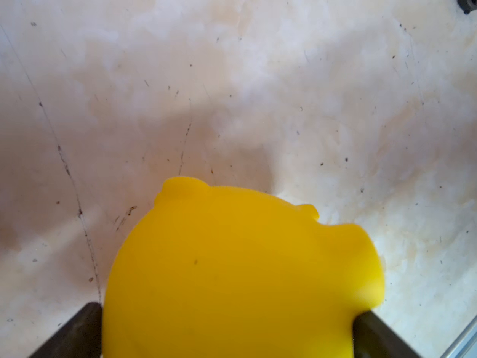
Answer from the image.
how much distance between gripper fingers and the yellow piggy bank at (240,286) 1.0 inches
